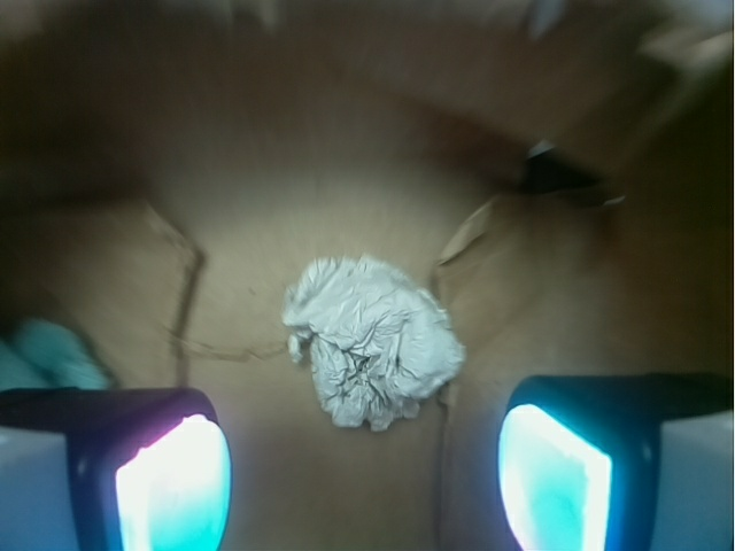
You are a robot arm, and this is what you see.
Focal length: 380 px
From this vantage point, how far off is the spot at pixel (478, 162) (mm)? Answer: Looks like 157 mm.
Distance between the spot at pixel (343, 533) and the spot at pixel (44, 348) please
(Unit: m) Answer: Best guess: 0.130 m.
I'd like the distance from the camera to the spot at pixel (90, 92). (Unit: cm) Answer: Approximately 11.1 cm.
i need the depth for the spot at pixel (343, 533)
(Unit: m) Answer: Close to 0.142 m.
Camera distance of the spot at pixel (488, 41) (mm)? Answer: I'd estimate 83 mm.
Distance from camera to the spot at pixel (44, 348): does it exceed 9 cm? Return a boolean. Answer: true
